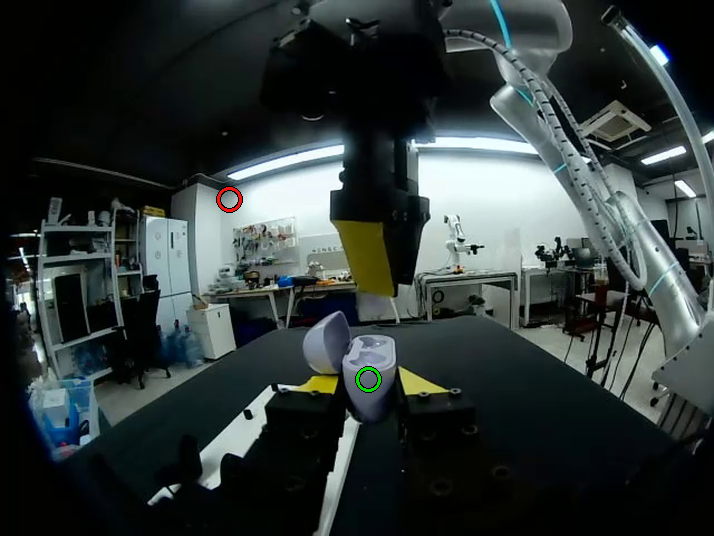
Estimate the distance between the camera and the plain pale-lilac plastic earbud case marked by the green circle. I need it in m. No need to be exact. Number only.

0.1

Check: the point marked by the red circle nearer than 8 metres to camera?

Yes.

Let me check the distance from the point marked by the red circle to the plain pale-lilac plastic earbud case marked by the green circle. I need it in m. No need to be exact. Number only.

4.3

